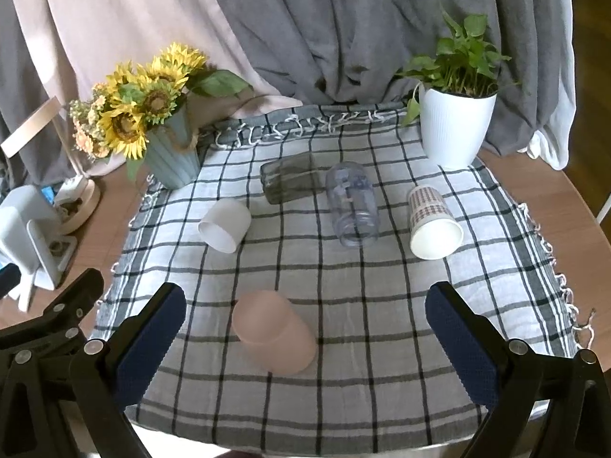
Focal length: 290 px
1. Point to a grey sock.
I don't see any grey sock in this image.
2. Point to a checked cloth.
column 349, row 292
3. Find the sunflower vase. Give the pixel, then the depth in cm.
column 170, row 154, 51 cm
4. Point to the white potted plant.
column 456, row 131
